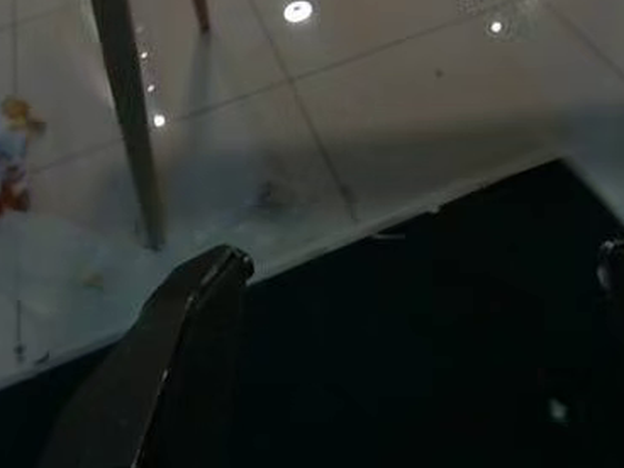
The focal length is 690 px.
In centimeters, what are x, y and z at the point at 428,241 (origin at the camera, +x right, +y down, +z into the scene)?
(16.7, 1.1, 99.4)

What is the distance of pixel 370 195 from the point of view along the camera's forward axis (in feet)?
3.52

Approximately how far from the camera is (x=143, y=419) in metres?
0.07

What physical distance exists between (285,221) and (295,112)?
0.782 feet

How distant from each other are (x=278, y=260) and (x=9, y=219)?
0.48 meters

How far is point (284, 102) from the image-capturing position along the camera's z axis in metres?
1.24

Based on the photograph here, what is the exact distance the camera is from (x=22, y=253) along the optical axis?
1156 millimetres

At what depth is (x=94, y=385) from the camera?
7.7 cm

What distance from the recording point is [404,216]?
1.03 metres

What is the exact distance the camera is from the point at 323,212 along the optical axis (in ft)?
3.53

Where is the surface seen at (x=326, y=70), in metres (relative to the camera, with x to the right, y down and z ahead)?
(0.027, -0.302, 1.271)

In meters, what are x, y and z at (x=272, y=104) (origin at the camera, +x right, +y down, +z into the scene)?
(-0.070, -0.232, 1.247)

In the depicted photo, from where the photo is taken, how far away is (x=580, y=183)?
1.00 meters

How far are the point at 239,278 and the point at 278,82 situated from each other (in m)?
1.21

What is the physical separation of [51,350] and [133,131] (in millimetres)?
339

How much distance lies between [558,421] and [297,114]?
2.195ft

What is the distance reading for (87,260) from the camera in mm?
1119

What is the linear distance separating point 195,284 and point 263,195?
1.03 meters
